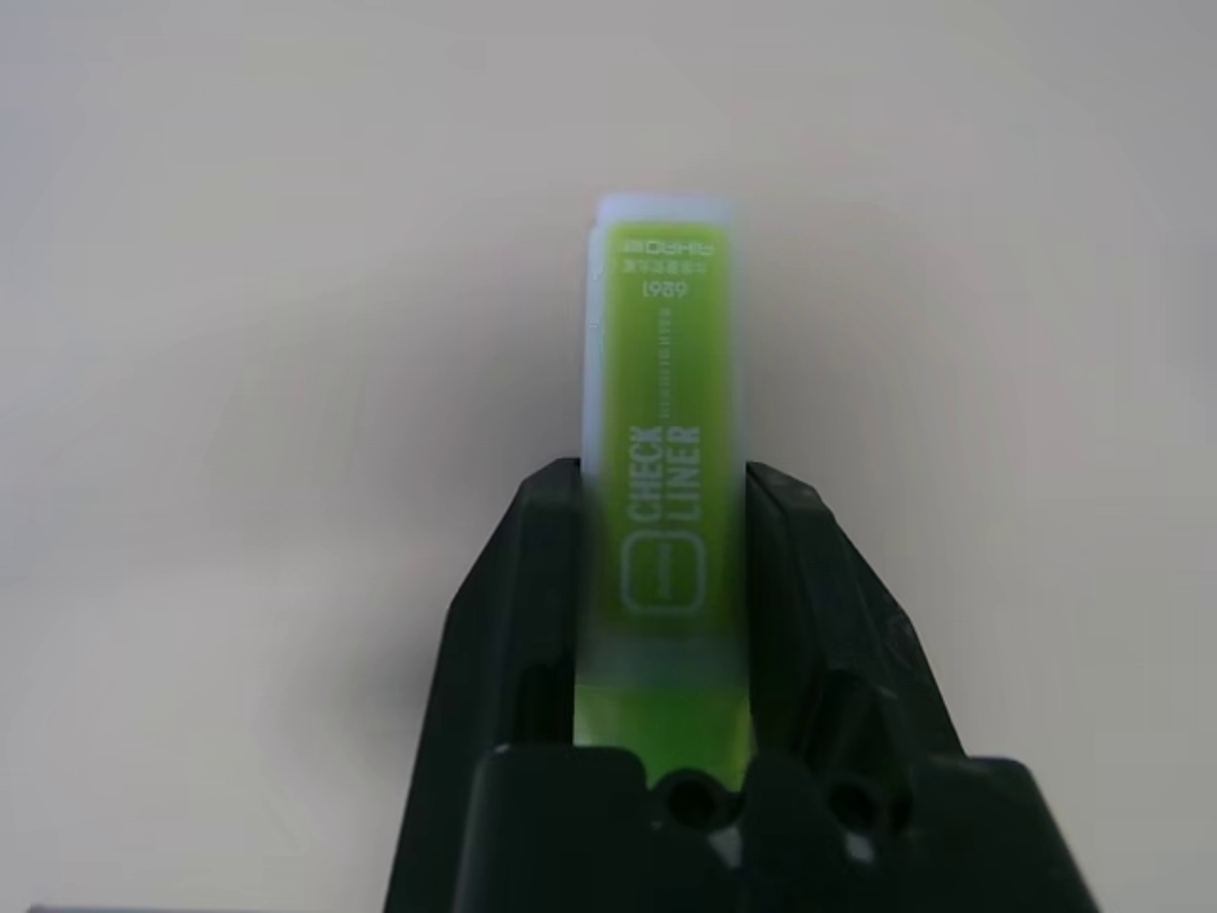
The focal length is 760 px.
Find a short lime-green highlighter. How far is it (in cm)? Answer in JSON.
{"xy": [660, 514], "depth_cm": 10.1}
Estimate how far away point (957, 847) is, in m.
0.058
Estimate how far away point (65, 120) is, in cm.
14.1
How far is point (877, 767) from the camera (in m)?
0.069
